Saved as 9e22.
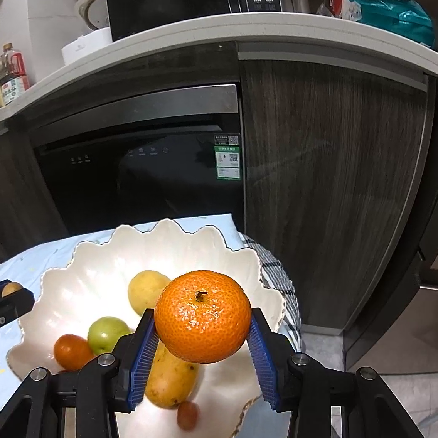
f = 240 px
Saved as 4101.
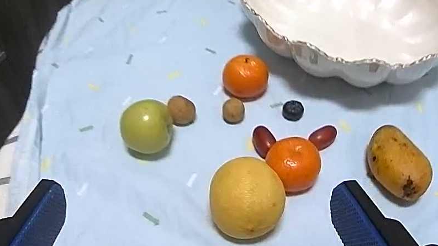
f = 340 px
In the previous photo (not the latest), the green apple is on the left.
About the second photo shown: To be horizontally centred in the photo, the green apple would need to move right.
